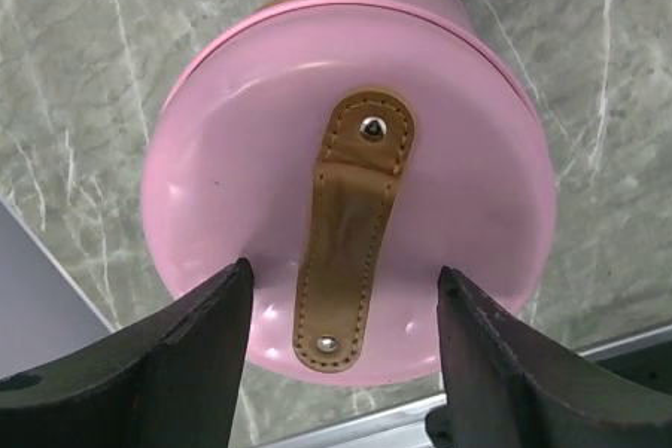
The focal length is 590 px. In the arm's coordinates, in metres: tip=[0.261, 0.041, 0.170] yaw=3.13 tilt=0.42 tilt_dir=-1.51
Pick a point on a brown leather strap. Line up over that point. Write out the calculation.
Brown leather strap: pixel (347, 228)
Spot straight below the gripper: (344, 278)
Error right in the image ≈ 0.002 m
Error up in the image ≈ 0.019 m
Image right, in the arm's axes = (cos(yaw), sin(yaw)) = (cos(3.13), sin(3.13)) = (-1.000, 0.012)
Image up, in the arm's axes = (-sin(yaw), cos(yaw)) = (-0.012, -1.000)
Move = error right · image right + error up · image up = 0.002 · (-1.000, 0.012) + 0.019 · (-0.012, -1.000) = (-0.002, -0.019) m
Goal = tip + move = (0.261, 0.041) + (-0.002, -0.019) = (0.259, 0.022) m
Length of the move = √((-0.002)² + (-0.019)²) = 0.019 m
Lined up already (within 0.02 m)? 0.019 < 0.02, so yes
